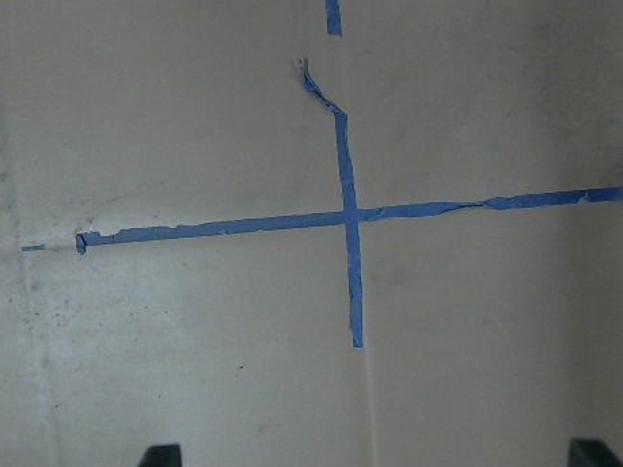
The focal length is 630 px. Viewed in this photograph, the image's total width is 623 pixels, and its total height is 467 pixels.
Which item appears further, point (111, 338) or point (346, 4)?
point (111, 338)

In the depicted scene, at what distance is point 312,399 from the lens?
490 mm

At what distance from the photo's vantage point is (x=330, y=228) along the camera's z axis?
47.5cm

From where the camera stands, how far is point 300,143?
0.468 m

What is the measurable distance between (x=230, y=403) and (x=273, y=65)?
0.260m

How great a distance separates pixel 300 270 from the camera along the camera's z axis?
1.571ft

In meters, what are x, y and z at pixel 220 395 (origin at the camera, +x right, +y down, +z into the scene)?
(-0.070, 0.126, 0.491)

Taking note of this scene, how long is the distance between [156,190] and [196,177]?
31mm

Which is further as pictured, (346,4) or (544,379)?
(544,379)

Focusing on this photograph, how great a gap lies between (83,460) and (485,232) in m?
0.359

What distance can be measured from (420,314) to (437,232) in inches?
2.53

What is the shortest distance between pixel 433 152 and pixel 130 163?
0.226 metres

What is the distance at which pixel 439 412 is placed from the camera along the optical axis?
1.607ft

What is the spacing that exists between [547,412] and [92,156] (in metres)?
0.400

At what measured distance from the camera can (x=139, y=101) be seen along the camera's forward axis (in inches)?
18.36

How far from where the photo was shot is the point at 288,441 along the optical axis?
0.494m

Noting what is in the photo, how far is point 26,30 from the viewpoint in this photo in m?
0.462

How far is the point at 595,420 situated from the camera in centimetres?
48.8

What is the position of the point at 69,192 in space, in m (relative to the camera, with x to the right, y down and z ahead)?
(-0.181, -0.031, 0.475)

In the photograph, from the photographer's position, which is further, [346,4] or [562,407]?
[562,407]

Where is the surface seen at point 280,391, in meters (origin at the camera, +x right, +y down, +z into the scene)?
(-0.024, 0.123, 0.490)
